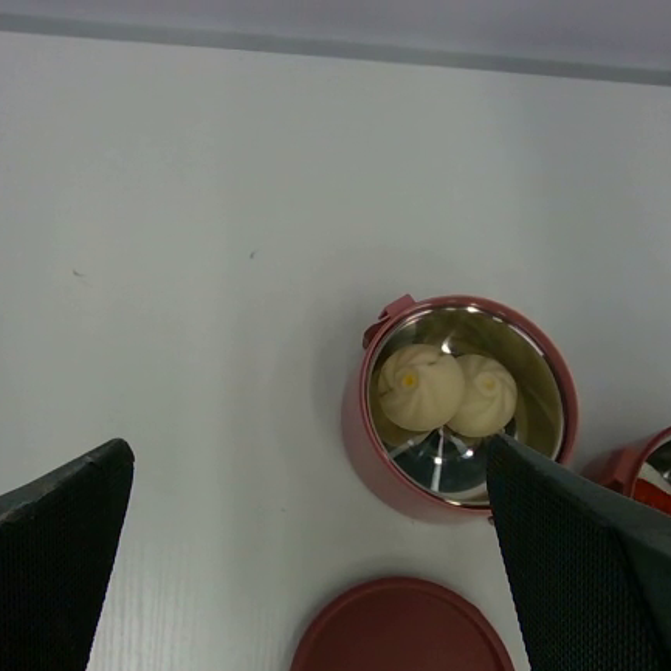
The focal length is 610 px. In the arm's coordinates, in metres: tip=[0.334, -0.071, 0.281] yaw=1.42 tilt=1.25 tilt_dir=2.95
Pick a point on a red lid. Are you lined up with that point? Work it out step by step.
Red lid: pixel (399, 654)
Where the gripper would land if it went straight down: (258, 549)
Gap right in the picture ≈ 0.090 m
Gap up in the picture ≈ -0.064 m
Picture right, in the arm's axes = (cos(yaw), sin(yaw)) = (cos(1.42), sin(1.42)) = (0.150, 0.989)
Picture up, in the arm's axes = (-sin(yaw), cos(yaw)) = (-0.989, 0.150)
Move = gap right × picture right + gap up × picture up = 0.090 × (0.150, 0.989) + (-0.064) × (-0.989, 0.150) = (0.077, 0.079) m
Goal = tip + move = (0.334, -0.071) + (0.077, 0.079) = (0.411, 0.008) m
Length of the move = √(0.077² + 0.079²) = 0.110 m
Lined up (within 0.02 m)? 0.110 ≥ 0.02, so no
